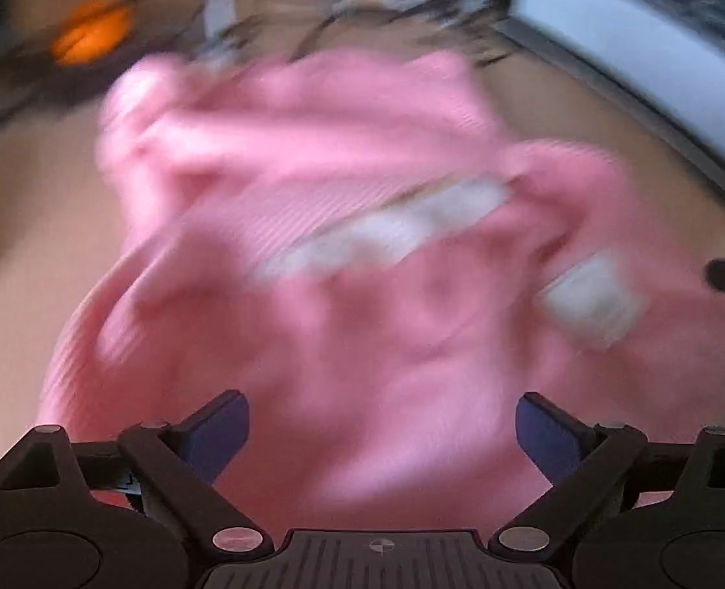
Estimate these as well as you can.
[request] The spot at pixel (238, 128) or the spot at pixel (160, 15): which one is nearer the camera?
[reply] the spot at pixel (238, 128)
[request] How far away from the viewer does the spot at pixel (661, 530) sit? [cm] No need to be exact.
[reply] 6 cm
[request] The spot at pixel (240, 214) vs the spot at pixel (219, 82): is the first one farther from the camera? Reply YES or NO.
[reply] NO
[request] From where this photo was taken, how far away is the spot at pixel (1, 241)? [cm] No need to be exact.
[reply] 21 cm
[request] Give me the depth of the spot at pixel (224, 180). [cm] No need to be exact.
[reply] 22 cm
